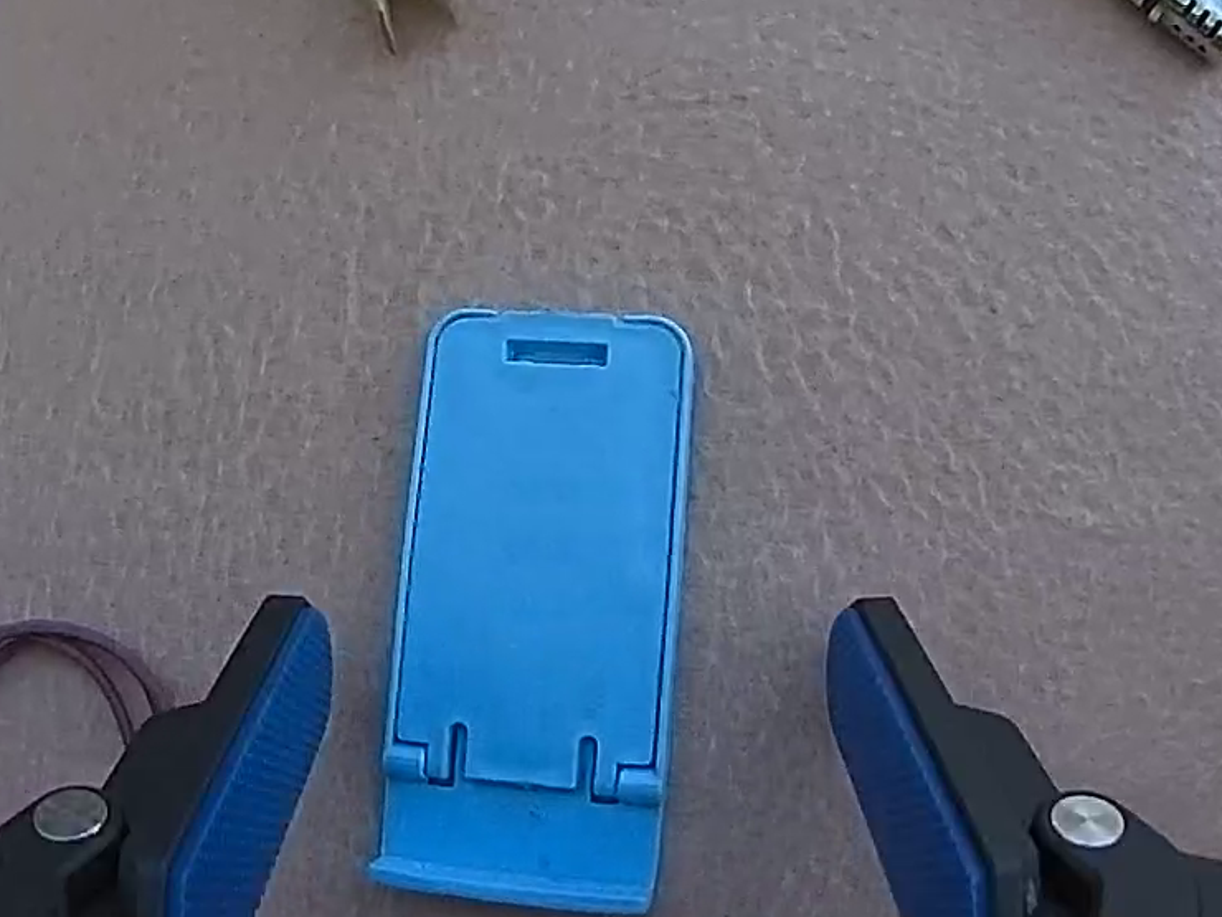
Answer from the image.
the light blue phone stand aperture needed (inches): 1.5
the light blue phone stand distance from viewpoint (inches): 5.0
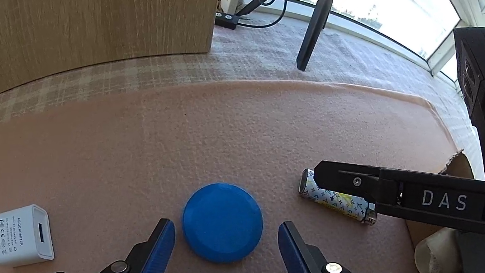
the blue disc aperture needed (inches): 2.0
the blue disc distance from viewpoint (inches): 5.0
